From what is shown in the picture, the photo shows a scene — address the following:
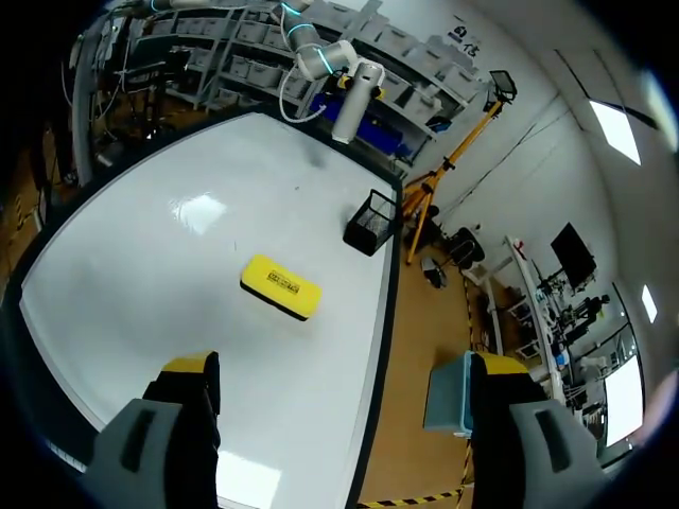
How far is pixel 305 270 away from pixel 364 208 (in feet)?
0.579

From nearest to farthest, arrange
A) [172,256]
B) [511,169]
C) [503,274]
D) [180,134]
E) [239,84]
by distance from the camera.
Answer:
1. [172,256]
2. [180,134]
3. [239,84]
4. [511,169]
5. [503,274]

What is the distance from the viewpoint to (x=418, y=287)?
72.19 inches

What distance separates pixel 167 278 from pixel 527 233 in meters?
3.591

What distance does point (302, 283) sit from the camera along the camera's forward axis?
1.010 feet

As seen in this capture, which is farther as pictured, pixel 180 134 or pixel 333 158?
pixel 333 158

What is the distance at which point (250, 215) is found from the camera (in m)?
0.365

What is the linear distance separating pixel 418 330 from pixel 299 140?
4.777ft

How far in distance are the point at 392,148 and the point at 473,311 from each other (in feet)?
6.107

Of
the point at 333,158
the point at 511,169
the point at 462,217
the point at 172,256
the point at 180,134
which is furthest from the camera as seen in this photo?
the point at 462,217

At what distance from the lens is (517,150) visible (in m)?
1.770

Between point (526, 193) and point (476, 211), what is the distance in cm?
78.1

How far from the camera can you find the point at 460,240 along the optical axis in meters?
1.622

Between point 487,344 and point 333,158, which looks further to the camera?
point 487,344

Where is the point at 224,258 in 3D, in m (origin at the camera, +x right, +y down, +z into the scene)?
(-0.176, -0.002, 0.293)

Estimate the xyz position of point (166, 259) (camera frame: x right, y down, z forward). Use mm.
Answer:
(-251, -1, 240)

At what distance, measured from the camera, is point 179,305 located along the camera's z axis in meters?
0.221

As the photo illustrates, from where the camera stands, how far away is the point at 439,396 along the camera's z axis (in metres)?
1.112

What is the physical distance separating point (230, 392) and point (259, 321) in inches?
4.04

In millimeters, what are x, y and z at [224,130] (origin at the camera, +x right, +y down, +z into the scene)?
(-331, -353, 474)

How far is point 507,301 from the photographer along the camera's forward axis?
9.539ft

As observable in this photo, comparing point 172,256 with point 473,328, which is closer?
point 172,256

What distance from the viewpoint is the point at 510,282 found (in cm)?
306.0
